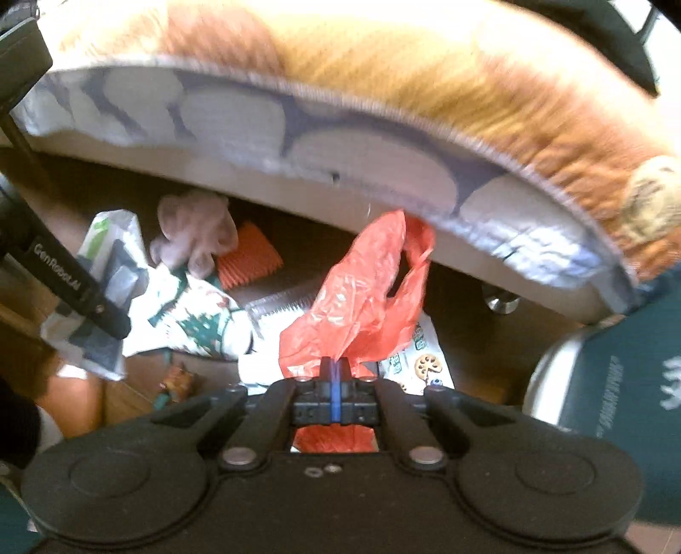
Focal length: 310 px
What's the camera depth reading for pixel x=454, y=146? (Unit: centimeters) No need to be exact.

18 cm

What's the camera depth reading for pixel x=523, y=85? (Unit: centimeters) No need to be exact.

13 cm

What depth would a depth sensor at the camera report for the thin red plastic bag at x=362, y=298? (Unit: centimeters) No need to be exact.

14 cm

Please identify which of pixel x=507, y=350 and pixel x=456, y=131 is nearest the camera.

Pixel x=456, y=131

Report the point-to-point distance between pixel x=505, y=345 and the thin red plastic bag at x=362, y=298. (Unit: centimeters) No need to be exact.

42 cm

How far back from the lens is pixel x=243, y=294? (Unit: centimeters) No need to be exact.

46 cm

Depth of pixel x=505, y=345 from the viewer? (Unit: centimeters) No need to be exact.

46 cm

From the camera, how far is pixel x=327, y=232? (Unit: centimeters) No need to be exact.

50 cm

